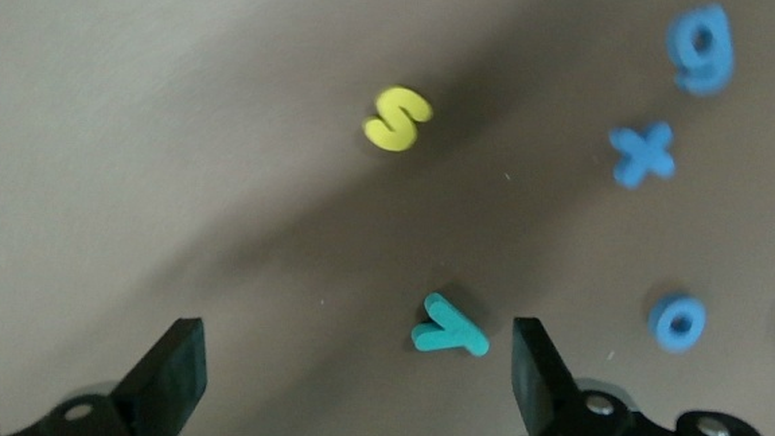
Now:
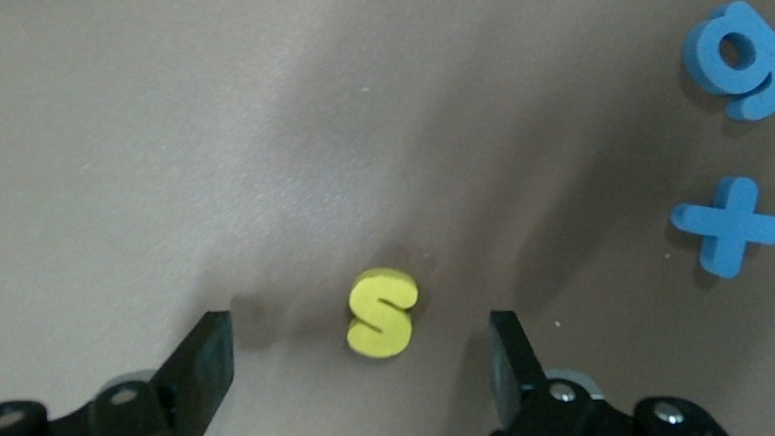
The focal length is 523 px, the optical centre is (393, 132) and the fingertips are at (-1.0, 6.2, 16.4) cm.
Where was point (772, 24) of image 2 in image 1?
[727, 32]
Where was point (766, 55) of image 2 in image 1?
[716, 49]
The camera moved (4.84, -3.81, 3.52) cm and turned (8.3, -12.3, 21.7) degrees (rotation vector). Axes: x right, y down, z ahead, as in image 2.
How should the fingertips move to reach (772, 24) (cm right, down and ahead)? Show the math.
Match in image 1: (727, 32)
Lens distortion: small
Without the rotation = (727, 32) rotated by (-8.3, 12.3, -21.7) degrees = (833, -56)
Shift in y = -56 - 24 = -80 px
Pixels from centre = -56 - 132 = -188 px
Depth = (focal length * move down - pixels from centre * move ahead) / shift = (523 * (-3.81) - (-188) * 3.52) / (-80) = (-1992.63 - (-661.76)) / (-80) = -1330.87 / (-80) = 16.6 cm
Right of the camera ≈ 12.2 cm
Down from the camera ≈ -3.5 cm
From the fingertips = (right, down, depth) - fingertips = (12.2, -3.5, 16.6) - (-1.0, 6.2, 16.4) = (13.2, -9.7, 0.2) cm
Between the fingers? no
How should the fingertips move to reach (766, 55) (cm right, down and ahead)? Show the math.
Match in image 1: (716, 49)
Lens distortion: small
Without the rotation = (716, 49) rotated by (-8.3, 12.3, -21.7) degrees = (830, -34)
Shift in y = -34 - 55 = -89 px
Pixels from centre = -34 - 132 = -166 px
Depth = (focal length * move down - pixels from centre * move ahead) / shift = (523 * (-3.81) - (-166) * 3.52) / (-89) = (-1992.63 - (-584.32)) / (-89) = -1408.31 / (-89) = 15.8 cm
Right of the camera = (x - centre x) * depth / focal length = (766 - 393) * 15.8 / 523 = 11.3 cm
Down from the camera = (y - centre y) * depth / focal length = (55 - 132) * 15.8 / 523 = -2.3 cm
From the fingertips = (right, down, depth) - fingertips = (11.3, -2.3, 15.8) - (-1.0, 6.2, 16.4) = (12.3, -8.5, -0.6) cm
Between the fingers? no
